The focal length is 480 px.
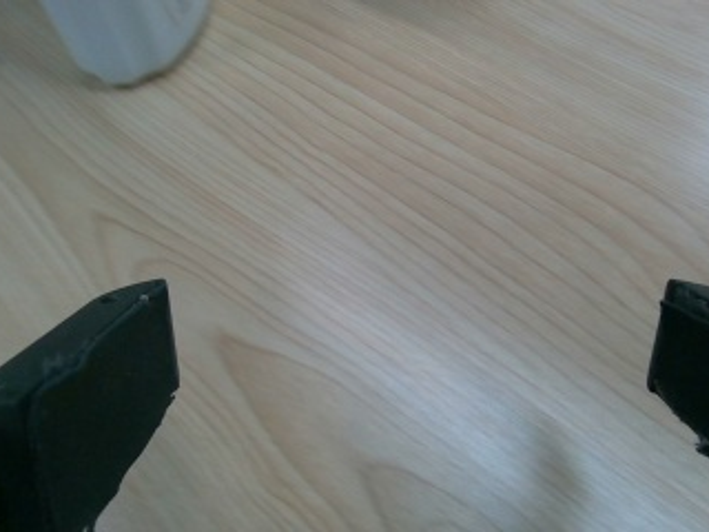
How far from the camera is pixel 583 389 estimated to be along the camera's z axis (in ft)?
0.430

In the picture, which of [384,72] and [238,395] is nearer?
[238,395]

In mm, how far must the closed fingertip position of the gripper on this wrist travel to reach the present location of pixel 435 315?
37

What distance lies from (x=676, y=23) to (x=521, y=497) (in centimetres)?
22.1

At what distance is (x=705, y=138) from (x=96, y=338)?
0.682ft

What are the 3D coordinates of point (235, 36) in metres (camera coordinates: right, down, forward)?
(-0.057, -0.110, 0.231)

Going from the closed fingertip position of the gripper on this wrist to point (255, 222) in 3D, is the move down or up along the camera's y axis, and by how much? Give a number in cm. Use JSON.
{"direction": "up", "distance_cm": 2.2}

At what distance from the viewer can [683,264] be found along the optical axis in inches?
5.85

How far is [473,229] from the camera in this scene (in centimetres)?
16.1

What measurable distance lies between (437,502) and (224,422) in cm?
6.0

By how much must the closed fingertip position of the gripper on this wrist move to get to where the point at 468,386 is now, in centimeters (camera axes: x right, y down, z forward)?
(2.0, 2.7, 2.2)

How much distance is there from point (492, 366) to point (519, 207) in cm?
6.0

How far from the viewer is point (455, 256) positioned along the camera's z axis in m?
0.156

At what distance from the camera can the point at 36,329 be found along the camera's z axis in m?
0.153

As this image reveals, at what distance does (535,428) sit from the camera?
12.6 cm

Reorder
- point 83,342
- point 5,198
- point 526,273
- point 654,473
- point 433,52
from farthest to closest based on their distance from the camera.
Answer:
point 433,52, point 5,198, point 526,273, point 654,473, point 83,342

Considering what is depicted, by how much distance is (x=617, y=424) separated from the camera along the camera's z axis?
12.5 cm

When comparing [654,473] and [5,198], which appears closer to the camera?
[654,473]

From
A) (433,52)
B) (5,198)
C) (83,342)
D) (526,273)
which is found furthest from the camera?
(433,52)

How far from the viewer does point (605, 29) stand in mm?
215

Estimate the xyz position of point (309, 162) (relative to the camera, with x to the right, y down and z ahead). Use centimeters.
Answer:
(-1.7, -3.9, 18.3)

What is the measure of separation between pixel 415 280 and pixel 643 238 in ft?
0.253

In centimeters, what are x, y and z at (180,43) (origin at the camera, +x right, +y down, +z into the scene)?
(-7.8, -10.0, 21.7)

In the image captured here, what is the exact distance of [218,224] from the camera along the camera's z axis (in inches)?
6.70

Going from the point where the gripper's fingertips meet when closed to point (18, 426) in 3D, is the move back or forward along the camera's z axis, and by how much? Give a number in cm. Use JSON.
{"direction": "back", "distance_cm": 5.9}

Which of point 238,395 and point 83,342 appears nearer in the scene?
point 83,342

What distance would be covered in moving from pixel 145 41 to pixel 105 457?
18.9 centimetres
